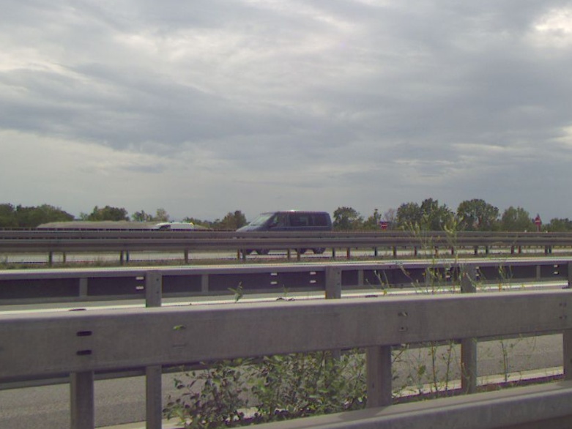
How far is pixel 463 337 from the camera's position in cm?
365

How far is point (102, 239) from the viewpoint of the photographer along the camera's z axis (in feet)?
66.9

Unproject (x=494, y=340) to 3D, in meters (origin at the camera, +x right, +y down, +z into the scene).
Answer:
(1.16, 0.67, 4.01)

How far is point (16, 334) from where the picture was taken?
26.6ft

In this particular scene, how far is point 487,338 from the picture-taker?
3.94 metres

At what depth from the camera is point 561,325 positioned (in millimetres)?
3800

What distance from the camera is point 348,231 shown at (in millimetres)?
28214

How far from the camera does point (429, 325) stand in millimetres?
3103

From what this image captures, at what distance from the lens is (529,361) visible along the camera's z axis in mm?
7520

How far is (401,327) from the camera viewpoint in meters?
3.00

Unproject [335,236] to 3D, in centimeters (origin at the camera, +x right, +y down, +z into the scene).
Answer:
(168, 72, 2441)
